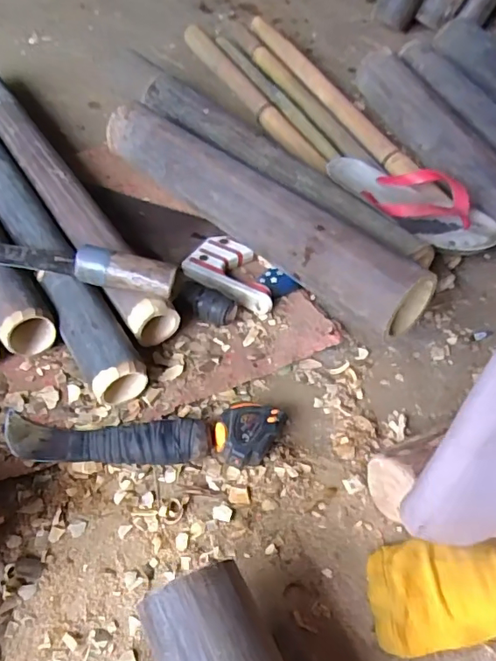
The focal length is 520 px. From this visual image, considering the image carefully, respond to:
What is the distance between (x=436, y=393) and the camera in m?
0.611

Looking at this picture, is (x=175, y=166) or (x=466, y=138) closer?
(x=175, y=166)

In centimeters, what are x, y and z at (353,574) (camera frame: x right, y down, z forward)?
(9.5, 22.4, 46.7)

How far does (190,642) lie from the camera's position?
30.8 cm

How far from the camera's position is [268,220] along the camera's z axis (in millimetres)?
610

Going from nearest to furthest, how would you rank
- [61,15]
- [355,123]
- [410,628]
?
[410,628], [355,123], [61,15]

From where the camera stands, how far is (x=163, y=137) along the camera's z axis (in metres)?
0.712

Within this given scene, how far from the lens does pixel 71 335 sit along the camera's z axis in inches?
20.82

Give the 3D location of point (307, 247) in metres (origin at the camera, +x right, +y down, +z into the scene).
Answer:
(0.056, -0.080, 0.574)

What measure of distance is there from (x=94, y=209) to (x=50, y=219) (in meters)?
0.055

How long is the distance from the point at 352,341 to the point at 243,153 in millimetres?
280

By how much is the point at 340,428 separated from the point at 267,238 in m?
0.224

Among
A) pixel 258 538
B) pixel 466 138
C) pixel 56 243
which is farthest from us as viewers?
pixel 466 138

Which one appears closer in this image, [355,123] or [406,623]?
[406,623]

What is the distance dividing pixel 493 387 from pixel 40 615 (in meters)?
0.379

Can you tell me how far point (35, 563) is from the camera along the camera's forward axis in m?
0.415

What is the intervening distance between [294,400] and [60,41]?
0.863 meters

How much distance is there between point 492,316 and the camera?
68.9 centimetres

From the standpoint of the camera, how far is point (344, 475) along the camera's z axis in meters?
0.527

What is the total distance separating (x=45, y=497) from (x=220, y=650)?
0.236 meters

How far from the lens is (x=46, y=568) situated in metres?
0.417

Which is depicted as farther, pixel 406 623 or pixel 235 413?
pixel 235 413

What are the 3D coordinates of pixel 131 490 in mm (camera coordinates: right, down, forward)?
(-113, 156, 479)
